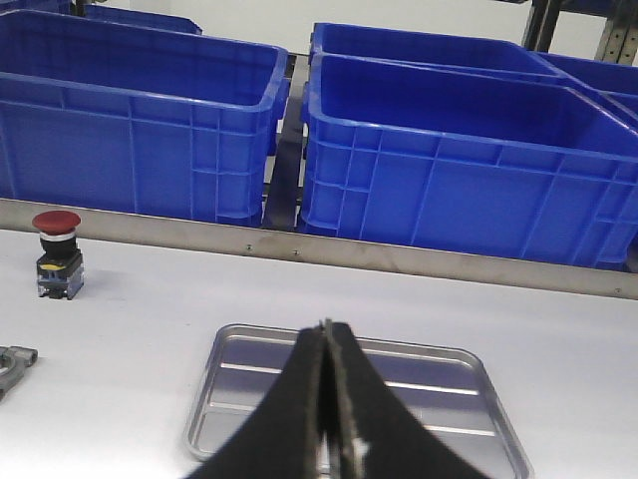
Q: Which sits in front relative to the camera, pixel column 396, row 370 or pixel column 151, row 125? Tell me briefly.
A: I'd say pixel column 396, row 370.
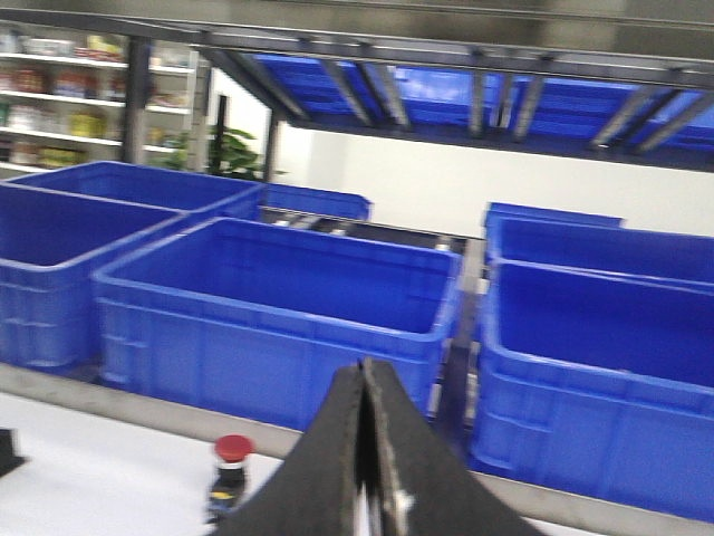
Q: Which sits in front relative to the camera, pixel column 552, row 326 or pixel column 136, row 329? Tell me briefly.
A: I'd say pixel column 136, row 329.
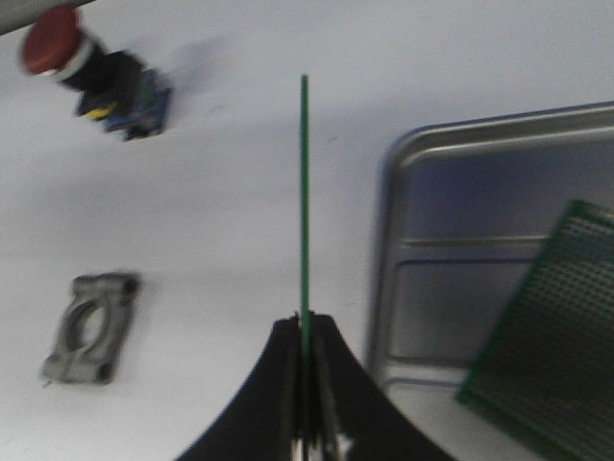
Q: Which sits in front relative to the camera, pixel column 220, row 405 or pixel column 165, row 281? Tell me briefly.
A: I'd say pixel column 220, row 405.
